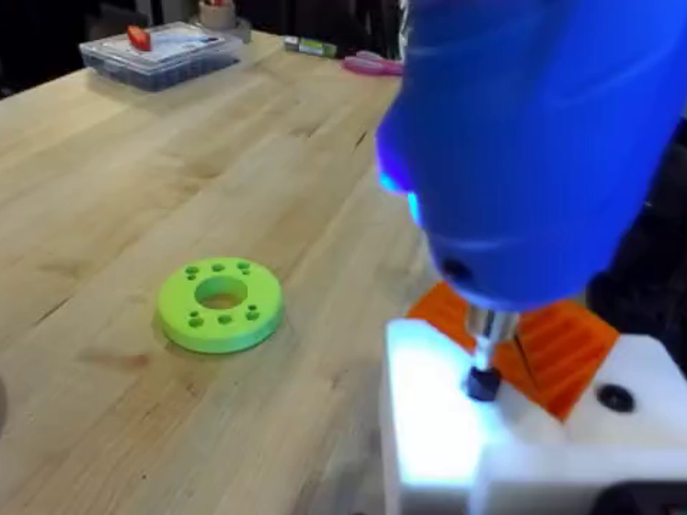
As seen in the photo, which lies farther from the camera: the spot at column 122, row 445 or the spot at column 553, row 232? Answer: The spot at column 122, row 445
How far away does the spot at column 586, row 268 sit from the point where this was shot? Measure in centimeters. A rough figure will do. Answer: 11 cm
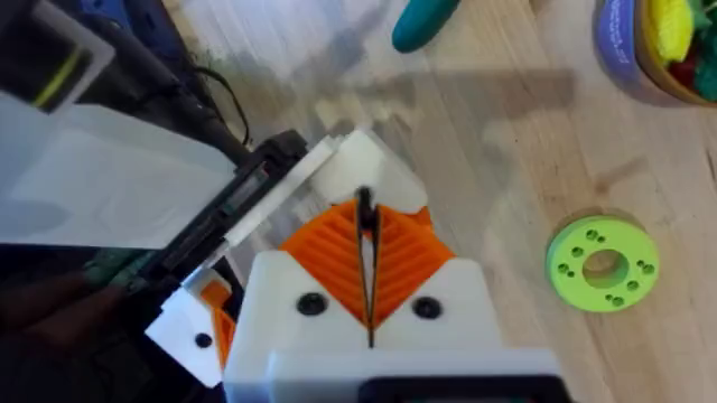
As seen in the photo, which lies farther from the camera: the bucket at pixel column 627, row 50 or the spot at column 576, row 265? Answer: The spot at column 576, row 265
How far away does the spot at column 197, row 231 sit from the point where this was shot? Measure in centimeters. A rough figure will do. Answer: 20 cm
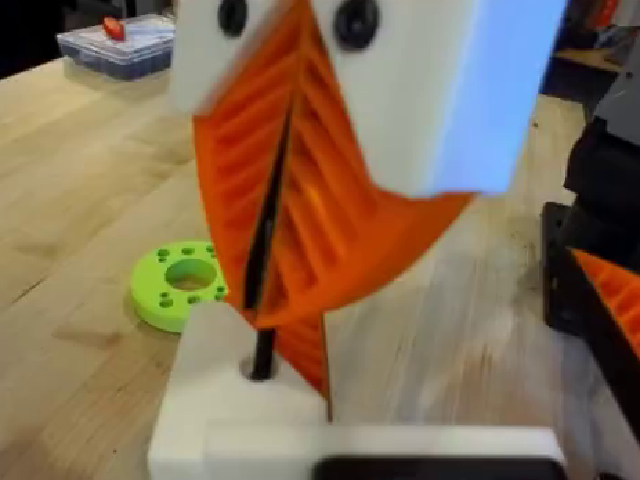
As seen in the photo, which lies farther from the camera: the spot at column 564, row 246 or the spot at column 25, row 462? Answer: The spot at column 564, row 246
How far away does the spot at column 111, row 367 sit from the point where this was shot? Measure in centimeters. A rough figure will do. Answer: 33 cm
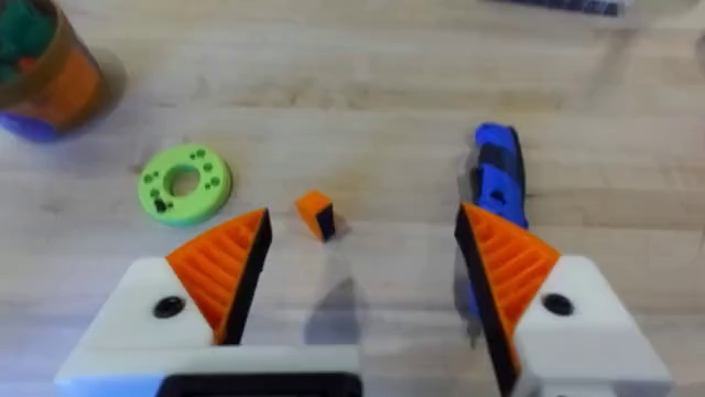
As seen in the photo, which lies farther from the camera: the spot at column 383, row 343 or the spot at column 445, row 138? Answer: The spot at column 445, row 138
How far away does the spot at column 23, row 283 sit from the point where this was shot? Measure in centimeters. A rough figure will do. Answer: 39 cm
